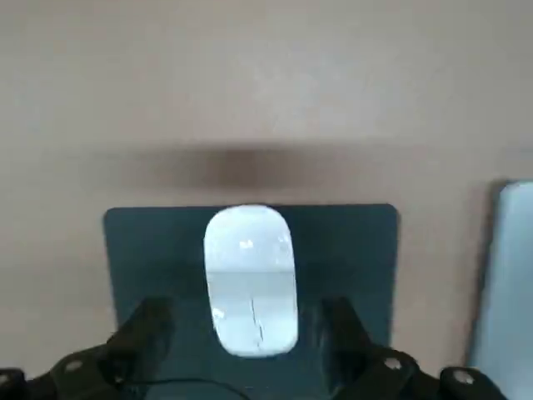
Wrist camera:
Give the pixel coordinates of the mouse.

<251, 282>

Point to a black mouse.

This image doesn't seem to have a black mouse in it.

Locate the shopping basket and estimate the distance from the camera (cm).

I can't tell, because I don't see any shopping basket.

